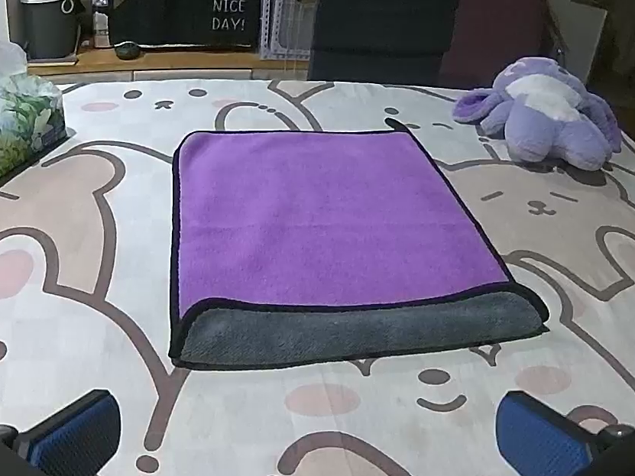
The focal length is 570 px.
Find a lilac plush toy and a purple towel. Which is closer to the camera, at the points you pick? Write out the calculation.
Lilac plush toy: pixel (545, 110), depth: about 67.0 cm
Purple towel: pixel (311, 244), depth: about 50.3 cm
Depths: 50.3 < 67.0
Answer: purple towel
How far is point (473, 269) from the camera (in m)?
0.503
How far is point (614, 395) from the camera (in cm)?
40.4
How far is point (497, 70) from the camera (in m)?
2.138
